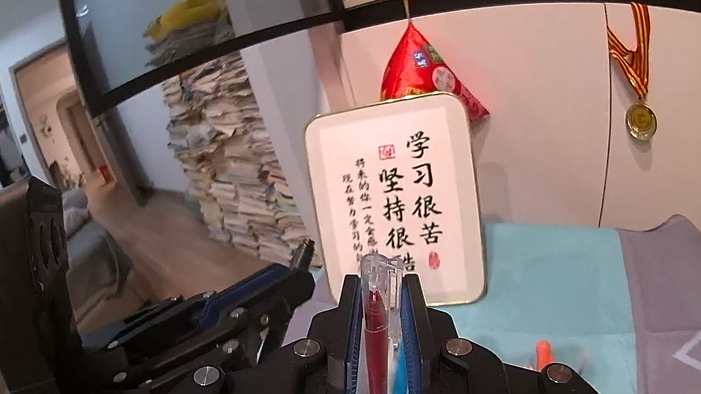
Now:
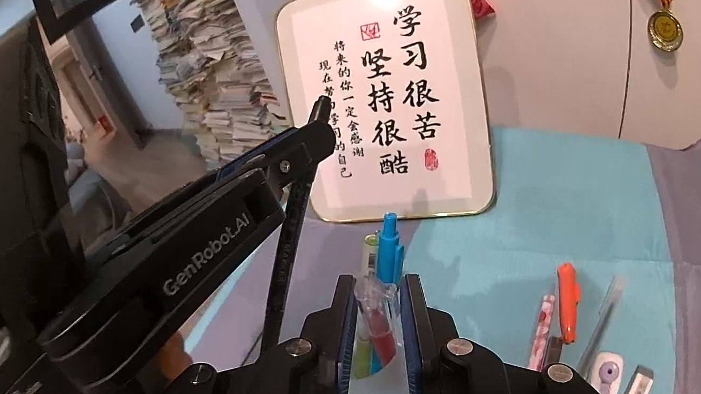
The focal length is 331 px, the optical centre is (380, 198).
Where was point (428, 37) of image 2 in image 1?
[434, 159]
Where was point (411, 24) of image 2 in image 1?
[421, 148]
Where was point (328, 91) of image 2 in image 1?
[349, 201]
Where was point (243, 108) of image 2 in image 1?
[251, 184]
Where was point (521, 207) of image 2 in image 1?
[508, 296]
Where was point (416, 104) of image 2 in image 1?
[423, 215]
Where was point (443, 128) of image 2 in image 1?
[444, 235]
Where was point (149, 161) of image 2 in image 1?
[150, 219]
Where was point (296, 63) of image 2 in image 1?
[323, 174]
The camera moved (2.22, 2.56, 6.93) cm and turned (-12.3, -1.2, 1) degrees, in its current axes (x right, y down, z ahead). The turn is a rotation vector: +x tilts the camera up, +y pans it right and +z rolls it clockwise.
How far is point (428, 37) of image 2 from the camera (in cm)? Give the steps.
In image 1: (434, 159)
Lens distortion: too large to triangulate
Estimated depth ≈ 26.5 cm
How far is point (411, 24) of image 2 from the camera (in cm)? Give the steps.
In image 1: (421, 148)
Lens distortion: too large to triangulate
Estimated depth ≈ 26.5 cm
